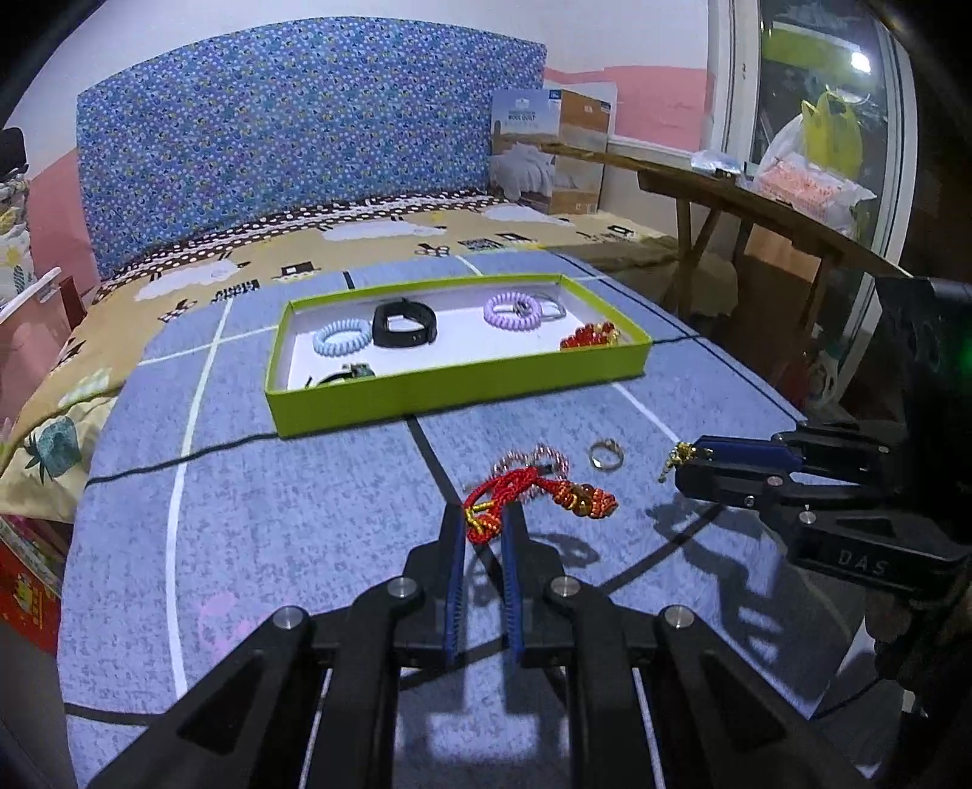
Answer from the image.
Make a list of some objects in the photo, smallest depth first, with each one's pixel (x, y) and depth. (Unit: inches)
blue coil hair tie: [321, 346]; 11.0 in
red bead bracelet: [605, 333]; 11.2 in
green shallow box: [470, 360]; 11.2 in
black wristband: [383, 337]; 11.3 in
purple coil hair tie: [508, 311]; 14.2 in
cardboard box: [775, 278]; 35.7 in
cardboard box: [521, 119]; 43.0 in

